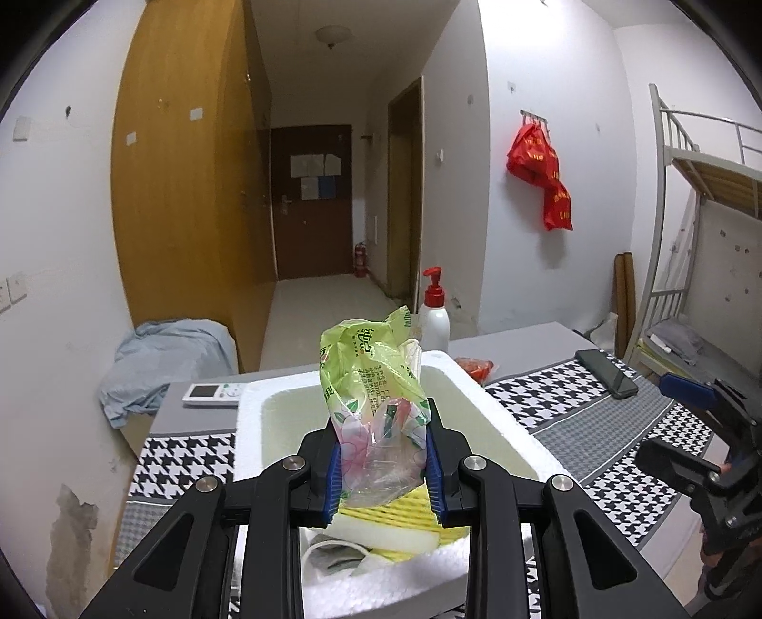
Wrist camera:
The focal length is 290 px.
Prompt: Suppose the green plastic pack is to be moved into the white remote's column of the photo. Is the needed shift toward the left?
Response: yes

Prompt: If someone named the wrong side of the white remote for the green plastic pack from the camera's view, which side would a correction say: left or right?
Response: right

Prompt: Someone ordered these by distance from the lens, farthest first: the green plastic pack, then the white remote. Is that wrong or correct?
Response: wrong

